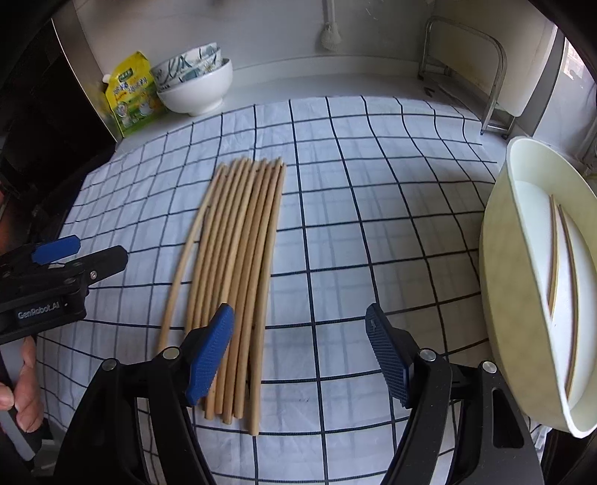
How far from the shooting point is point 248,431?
0.119 meters

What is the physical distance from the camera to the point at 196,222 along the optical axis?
19.9 cm

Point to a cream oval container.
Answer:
[522, 298]

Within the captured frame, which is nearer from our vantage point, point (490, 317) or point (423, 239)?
point (490, 317)

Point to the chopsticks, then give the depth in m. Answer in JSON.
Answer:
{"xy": [238, 261], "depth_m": 0.175}

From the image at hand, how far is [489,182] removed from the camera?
0.189 m

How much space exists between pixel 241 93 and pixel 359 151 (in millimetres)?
275

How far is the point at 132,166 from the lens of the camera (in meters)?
0.268

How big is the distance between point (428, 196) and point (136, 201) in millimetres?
336

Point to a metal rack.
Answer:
[502,67]

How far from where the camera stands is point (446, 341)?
133 millimetres

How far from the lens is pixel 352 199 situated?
0.643 feet

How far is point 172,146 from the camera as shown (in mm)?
264

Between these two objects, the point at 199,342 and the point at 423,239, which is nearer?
the point at 199,342

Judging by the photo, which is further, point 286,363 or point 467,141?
point 467,141

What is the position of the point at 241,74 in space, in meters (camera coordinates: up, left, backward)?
(0.350, 0.112, -0.333)

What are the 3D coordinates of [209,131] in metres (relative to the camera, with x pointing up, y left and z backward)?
(0.166, 0.122, -0.261)

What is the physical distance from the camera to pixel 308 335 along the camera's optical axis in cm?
14.9

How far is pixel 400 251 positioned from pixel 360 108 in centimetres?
19.3

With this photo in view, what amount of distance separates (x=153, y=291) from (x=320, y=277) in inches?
5.84
